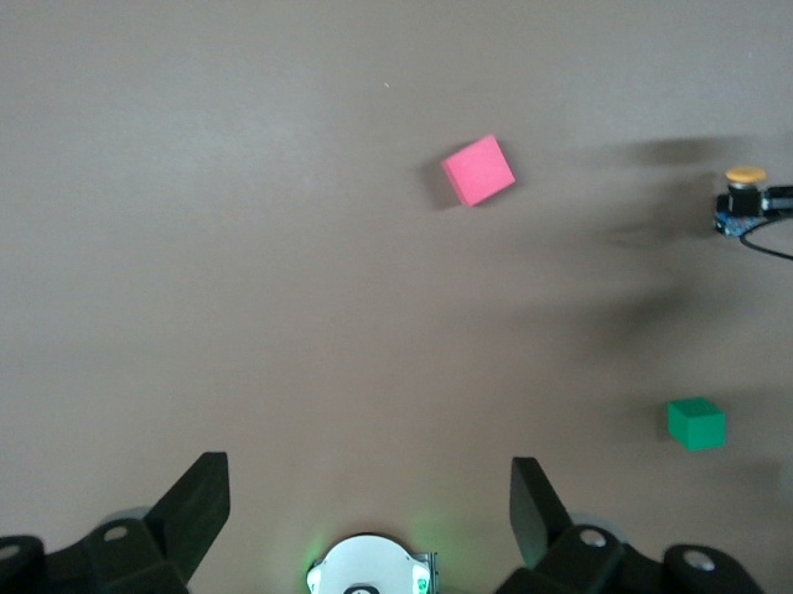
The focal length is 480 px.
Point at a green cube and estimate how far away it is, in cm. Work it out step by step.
Location: (698, 423)
Edges: (696, 397), (696, 449)
Span in the image = 449 − 397 = 52 px
Physical span ≈ 7.2 cm
Distance from the camera = focal length × physical span ÷ span in the image = 480 × 7.2 ÷ 52 = 66.5 cm
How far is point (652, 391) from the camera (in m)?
0.674
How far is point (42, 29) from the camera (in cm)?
55.2
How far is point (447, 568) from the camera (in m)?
0.744
